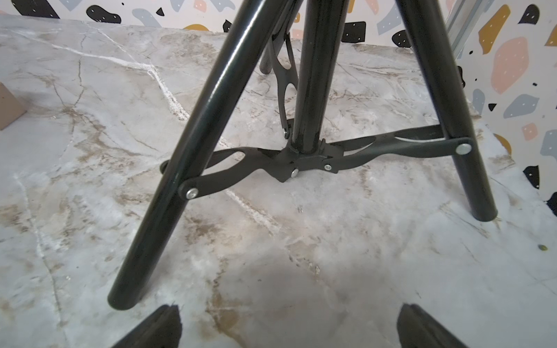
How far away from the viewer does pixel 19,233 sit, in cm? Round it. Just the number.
17
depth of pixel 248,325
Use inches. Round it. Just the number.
5
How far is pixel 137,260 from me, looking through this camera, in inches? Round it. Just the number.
5
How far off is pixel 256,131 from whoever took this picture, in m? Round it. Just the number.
0.24
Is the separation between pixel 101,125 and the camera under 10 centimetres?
nope
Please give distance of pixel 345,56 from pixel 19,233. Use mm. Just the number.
390
